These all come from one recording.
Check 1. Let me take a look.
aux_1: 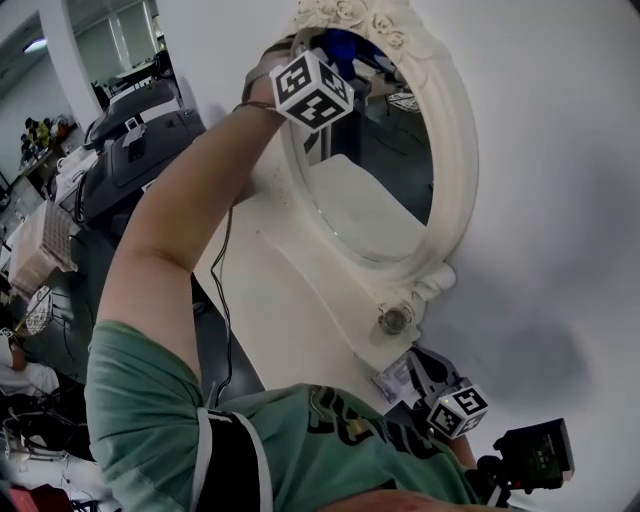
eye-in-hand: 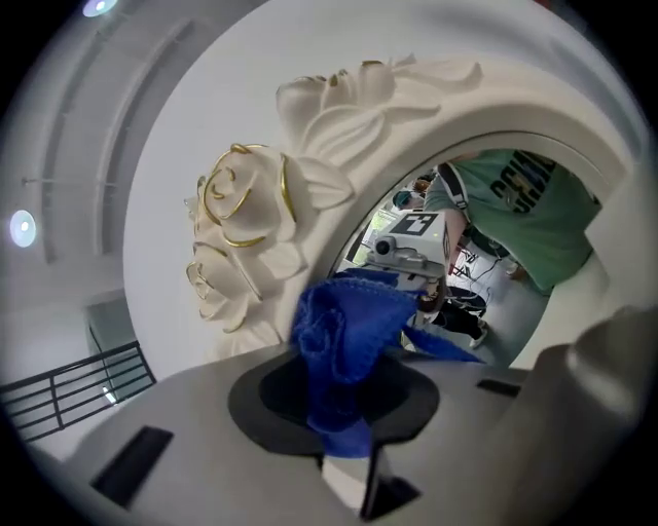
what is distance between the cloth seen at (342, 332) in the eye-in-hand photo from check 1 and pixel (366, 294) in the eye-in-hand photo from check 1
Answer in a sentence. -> The Euclidean distance from the cloth seen at (342, 332) in the eye-in-hand photo from check 1 to pixel (366, 294) in the eye-in-hand photo from check 1 measures 2.6cm.
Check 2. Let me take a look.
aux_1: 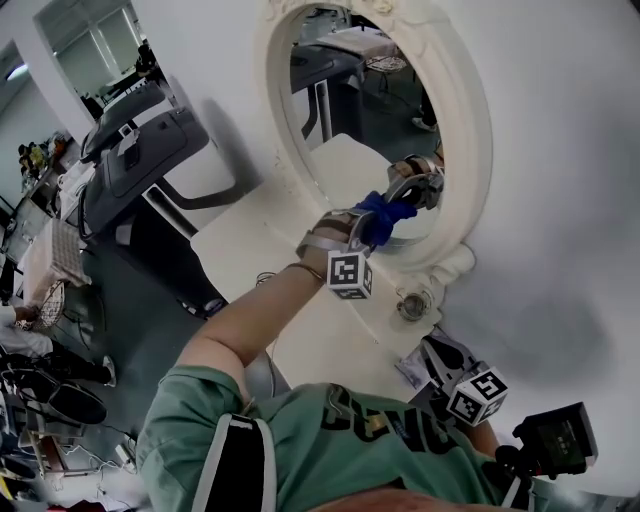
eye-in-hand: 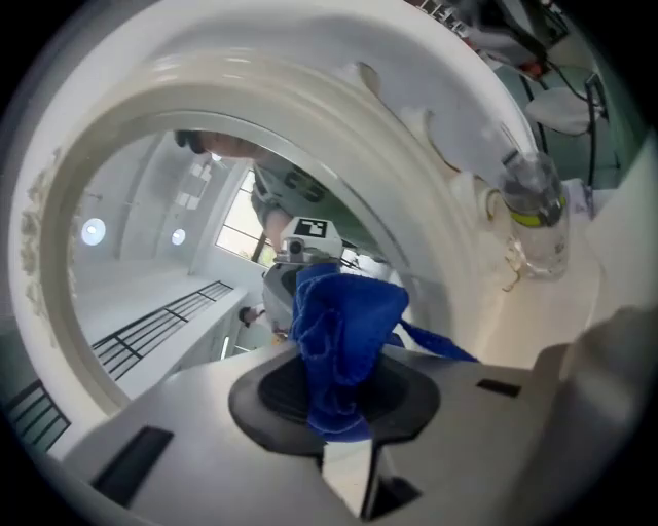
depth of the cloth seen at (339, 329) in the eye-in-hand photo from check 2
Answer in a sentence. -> Looking through the camera, the cloth seen at (339, 329) in the eye-in-hand photo from check 2 is about 8.2cm away.
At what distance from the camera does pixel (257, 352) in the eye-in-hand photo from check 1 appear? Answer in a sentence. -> Pixel (257, 352) in the eye-in-hand photo from check 1 lies at roughly 7.9cm from the camera.
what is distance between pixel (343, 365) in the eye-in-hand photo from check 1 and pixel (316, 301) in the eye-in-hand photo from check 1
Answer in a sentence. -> The straight-line distance between pixel (343, 365) in the eye-in-hand photo from check 1 and pixel (316, 301) in the eye-in-hand photo from check 1 is 4.1cm.
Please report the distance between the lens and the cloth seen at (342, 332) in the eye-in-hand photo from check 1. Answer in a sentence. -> The distance from the camera to the cloth seen at (342, 332) in the eye-in-hand photo from check 1 is 8.5cm.
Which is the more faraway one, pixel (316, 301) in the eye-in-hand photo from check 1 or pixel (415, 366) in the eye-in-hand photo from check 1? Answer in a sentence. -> Comparing pixel (316, 301) in the eye-in-hand photo from check 1 with pixel (415, 366) in the eye-in-hand photo from check 1, the object at greater depth is pixel (316, 301) in the eye-in-hand photo from check 1.
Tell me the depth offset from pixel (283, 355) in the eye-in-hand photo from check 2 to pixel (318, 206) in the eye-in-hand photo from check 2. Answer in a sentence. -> Along the optical axis, pixel (318, 206) in the eye-in-hand photo from check 2 is offset behind pixel (283, 355) in the eye-in-hand photo from check 2 by 40.5cm.
